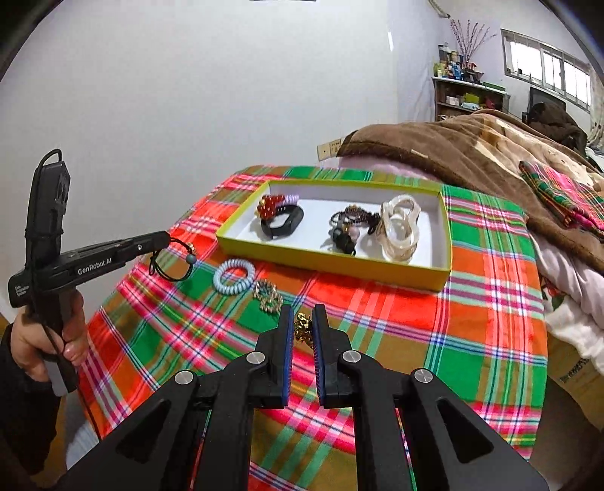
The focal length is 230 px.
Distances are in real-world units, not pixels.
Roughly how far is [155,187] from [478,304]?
40.51 inches

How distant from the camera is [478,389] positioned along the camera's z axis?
0.123 metres

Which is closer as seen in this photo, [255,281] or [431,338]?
[431,338]

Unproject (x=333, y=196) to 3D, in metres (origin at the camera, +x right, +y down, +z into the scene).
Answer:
(0.051, -0.088, 0.351)

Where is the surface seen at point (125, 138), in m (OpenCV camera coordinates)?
(-0.656, -0.435, 0.607)

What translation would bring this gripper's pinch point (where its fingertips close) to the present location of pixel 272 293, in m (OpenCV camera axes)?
(-0.031, 0.006, 0.115)

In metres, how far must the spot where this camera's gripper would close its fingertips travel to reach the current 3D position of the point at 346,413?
0.094

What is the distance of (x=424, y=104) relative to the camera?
1.510 m

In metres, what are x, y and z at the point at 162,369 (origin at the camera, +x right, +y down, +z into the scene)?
(-0.146, 0.122, 0.191)

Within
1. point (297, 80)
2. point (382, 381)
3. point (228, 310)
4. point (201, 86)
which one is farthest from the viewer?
point (297, 80)

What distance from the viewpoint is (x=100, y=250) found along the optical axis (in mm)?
132

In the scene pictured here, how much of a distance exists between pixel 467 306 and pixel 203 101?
1.021m

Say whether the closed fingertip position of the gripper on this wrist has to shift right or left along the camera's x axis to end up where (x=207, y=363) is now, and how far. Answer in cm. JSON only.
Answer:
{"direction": "left", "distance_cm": 9.2}

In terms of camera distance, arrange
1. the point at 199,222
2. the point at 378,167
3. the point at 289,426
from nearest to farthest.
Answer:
the point at 289,426 → the point at 199,222 → the point at 378,167

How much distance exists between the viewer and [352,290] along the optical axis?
22.8cm

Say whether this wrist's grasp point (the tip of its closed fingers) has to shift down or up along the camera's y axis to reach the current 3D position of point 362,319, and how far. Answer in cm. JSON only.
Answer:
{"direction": "down", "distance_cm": 2.4}

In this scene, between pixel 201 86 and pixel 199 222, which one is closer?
pixel 199 222

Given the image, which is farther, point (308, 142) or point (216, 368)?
point (308, 142)

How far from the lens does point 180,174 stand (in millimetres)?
829

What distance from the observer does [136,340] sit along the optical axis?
223 millimetres

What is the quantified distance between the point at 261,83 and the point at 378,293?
1.029 metres

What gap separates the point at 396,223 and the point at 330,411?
0.201m

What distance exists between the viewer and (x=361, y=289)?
8.94 inches

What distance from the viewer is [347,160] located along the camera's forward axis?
0.527 m

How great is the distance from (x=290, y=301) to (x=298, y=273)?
1.55 inches

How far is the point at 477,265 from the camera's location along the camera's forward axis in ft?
0.691

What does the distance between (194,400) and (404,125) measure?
677 millimetres
